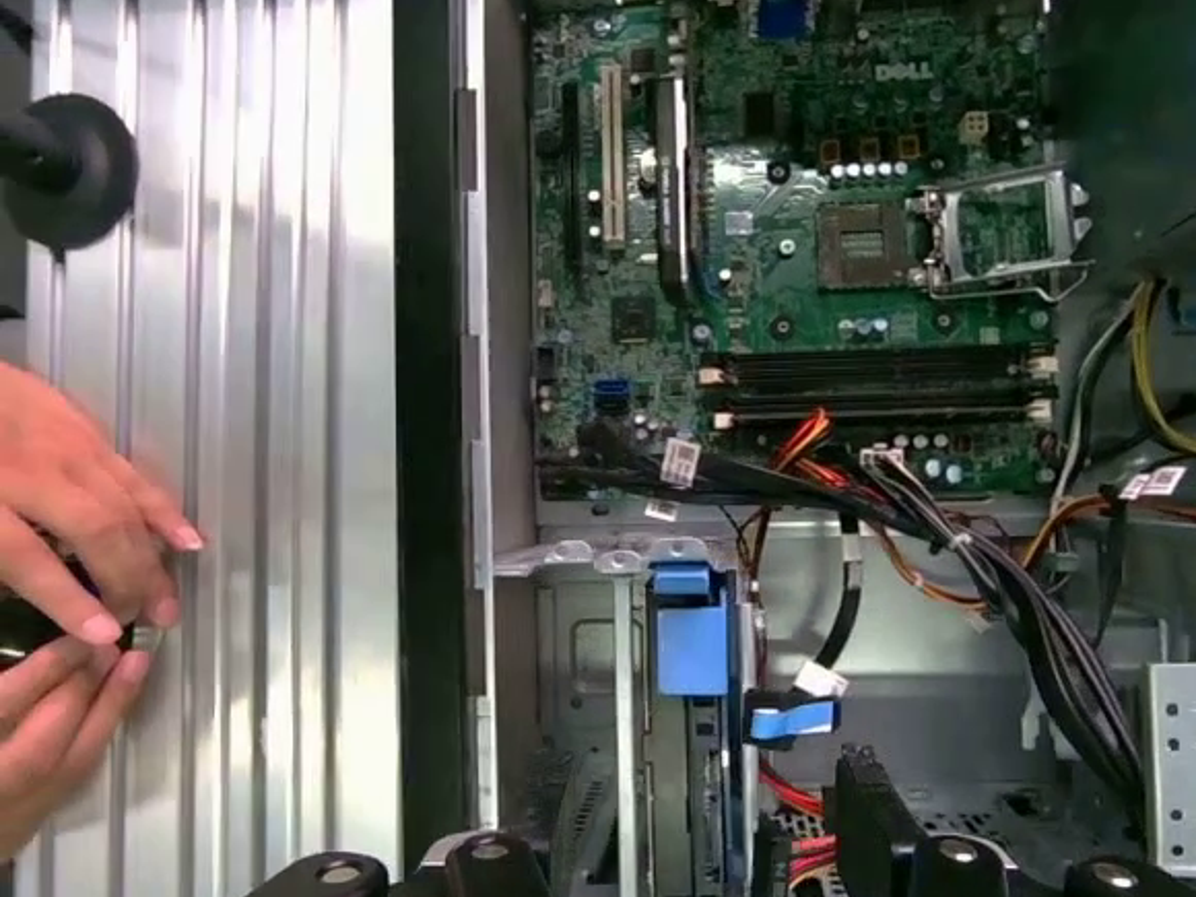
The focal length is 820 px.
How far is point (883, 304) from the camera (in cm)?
38.4
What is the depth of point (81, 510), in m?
0.389
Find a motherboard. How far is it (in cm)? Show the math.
Pixel: (757, 153)
Opposite edges: (535, 230), (1050, 230)
Span in the image = 1050 − 535 = 515 px
Physical span ≈ 24.0 cm
Distance from the camera = focal length × physical span / span in the image = 820 × 24.0 / 515 = 38.2 cm
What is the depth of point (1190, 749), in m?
0.232
